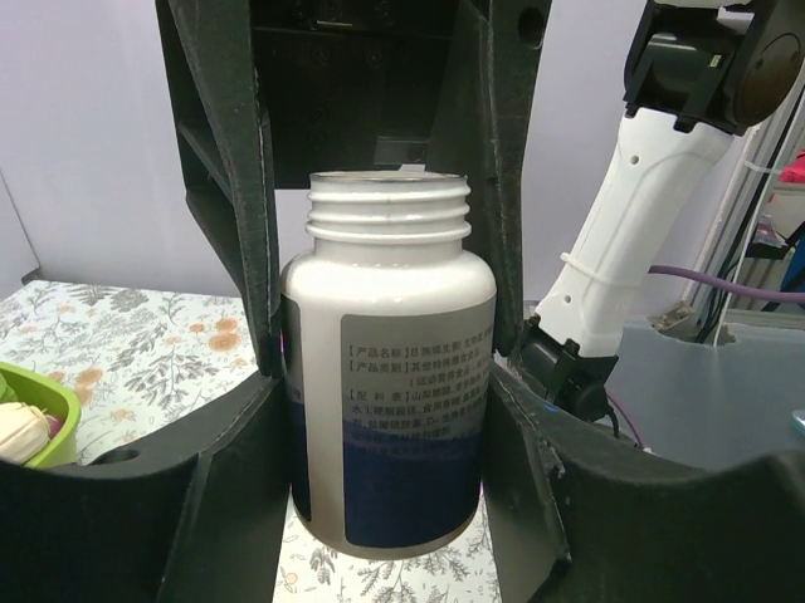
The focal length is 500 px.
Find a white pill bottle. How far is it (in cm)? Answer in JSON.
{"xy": [390, 304], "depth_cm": 10.3}
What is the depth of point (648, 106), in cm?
35.5
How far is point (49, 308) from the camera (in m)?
0.708
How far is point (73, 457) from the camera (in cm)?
43.8
